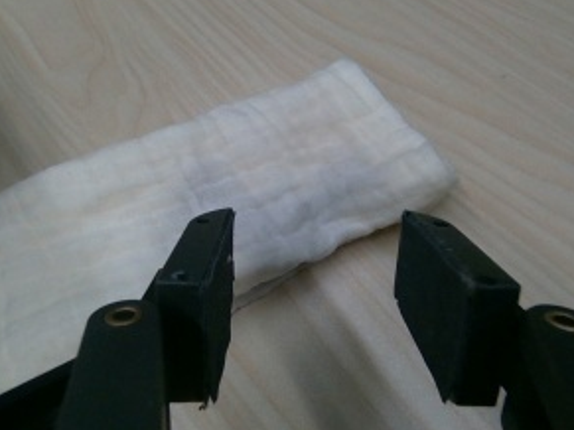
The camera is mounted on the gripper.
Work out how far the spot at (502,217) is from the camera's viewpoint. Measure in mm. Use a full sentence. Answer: The distance between the lens and the spot at (502,217) is 155 millimetres.
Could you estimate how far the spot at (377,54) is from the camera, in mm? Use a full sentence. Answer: Measured from the camera, the spot at (377,54) is 199 millimetres away.
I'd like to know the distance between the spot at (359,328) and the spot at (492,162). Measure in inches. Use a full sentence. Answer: The segment joining the spot at (359,328) and the spot at (492,162) has a length of 3.4 inches.
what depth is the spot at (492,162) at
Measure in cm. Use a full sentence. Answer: The spot at (492,162) has a depth from the camera of 16.7 centimetres.
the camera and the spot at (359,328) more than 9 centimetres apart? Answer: Yes
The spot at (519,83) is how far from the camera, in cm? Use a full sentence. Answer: The depth of the spot at (519,83) is 18.9 centimetres.
